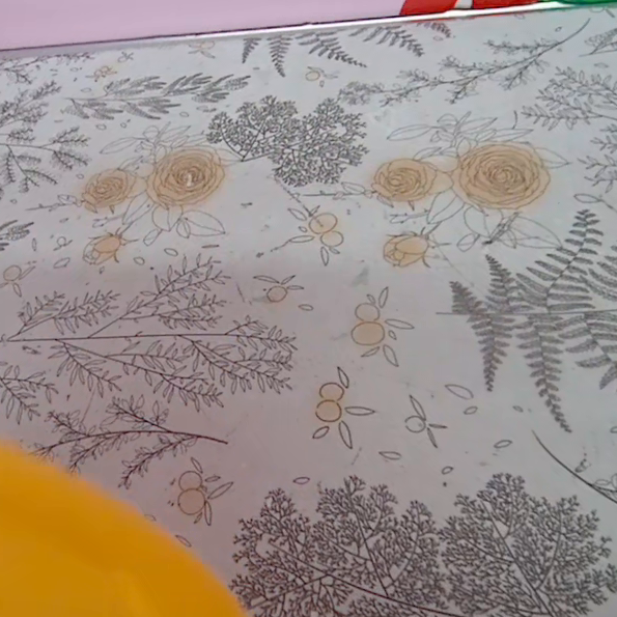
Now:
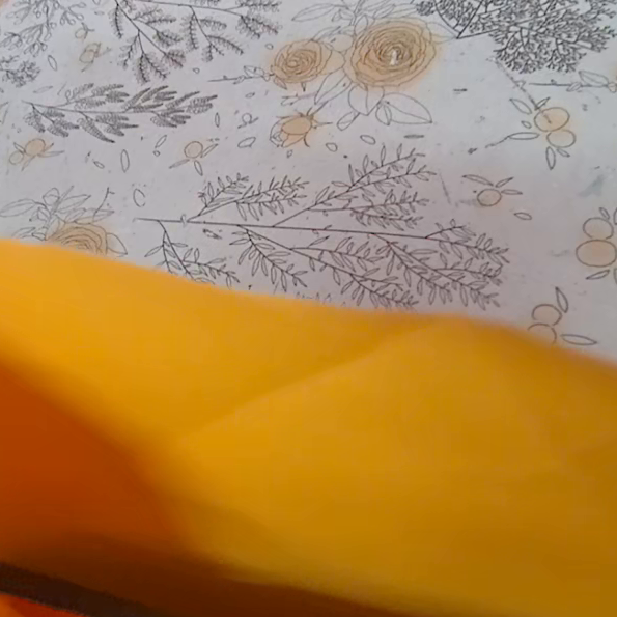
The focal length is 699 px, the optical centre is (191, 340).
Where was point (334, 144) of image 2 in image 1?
[141, 258]
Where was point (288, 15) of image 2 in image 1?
[96, 148]
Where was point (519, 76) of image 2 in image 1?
[294, 189]
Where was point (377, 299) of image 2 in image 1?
[186, 394]
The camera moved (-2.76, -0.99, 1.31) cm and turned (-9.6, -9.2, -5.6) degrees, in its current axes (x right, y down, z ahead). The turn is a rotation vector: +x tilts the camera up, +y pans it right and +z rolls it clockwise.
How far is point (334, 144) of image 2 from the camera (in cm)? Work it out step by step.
Match in image 1: (141, 258)
Lens distortion: small, but non-square pixels can throw off triangulation
Depth: about 30.7 cm
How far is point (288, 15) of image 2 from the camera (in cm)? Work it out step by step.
Match in image 1: (96, 148)
Lens distortion: small, but non-square pixels can throw off triangulation
Depth: about 35.2 cm
